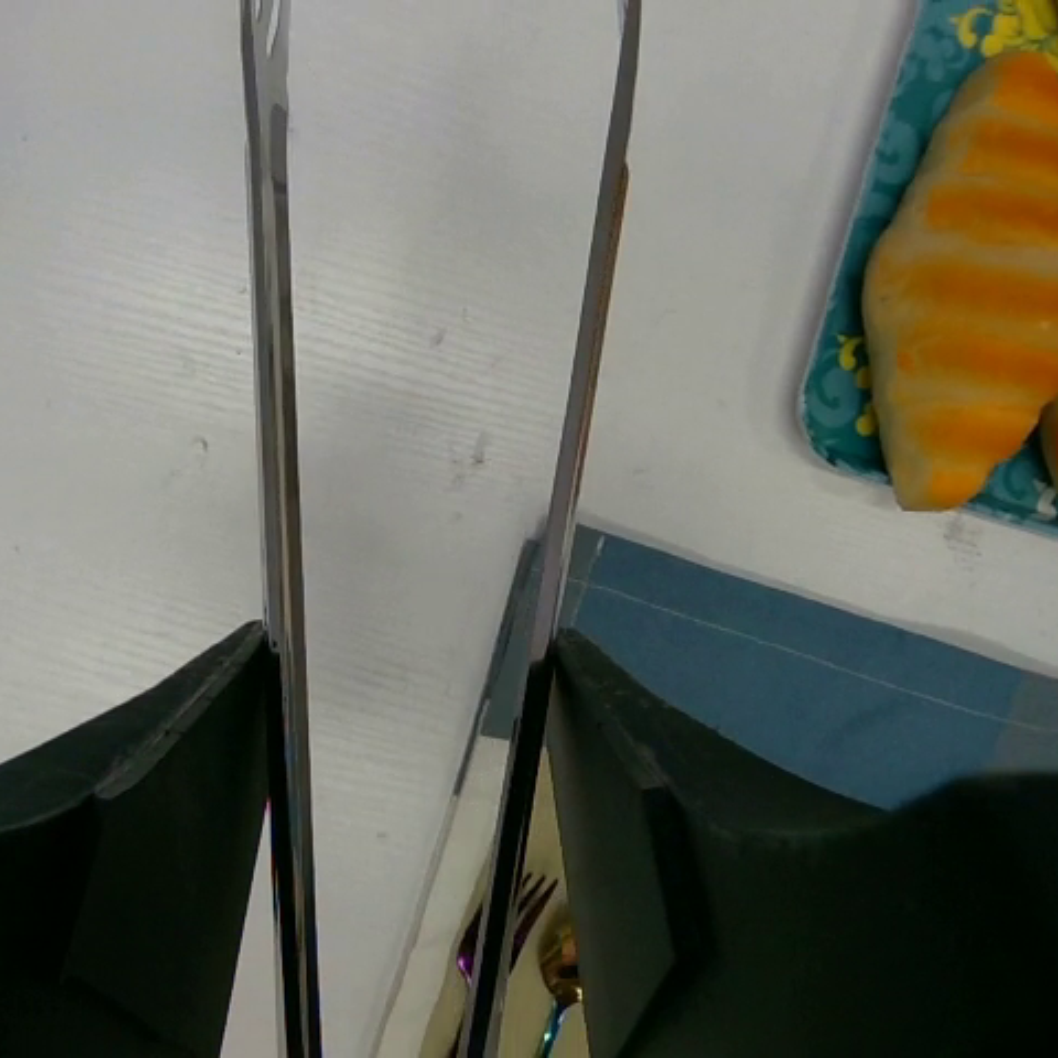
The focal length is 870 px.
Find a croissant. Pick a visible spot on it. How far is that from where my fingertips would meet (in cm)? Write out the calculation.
Where the fingertips would meet: pixel (416, 640), depth: about 14.9 cm
Croissant: pixel (988, 298), depth: about 26.8 cm
Ahead = object depth - fingertip depth = 26.8 - 14.9 = 11.9 cm
Right of the fingertips: about 17.5 cm
Down from the fingertips: about -9.4 cm
Straight-line distance = sqrt(ahead^2 + right^2 + down^2) = sqrt(11.9^2 + 17.5^2 + (-9.4)^2) = 23.2 cm
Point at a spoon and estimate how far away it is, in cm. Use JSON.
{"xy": [556, 957], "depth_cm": 33.1}
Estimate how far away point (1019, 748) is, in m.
0.334
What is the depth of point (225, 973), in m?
0.115
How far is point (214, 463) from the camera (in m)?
0.296
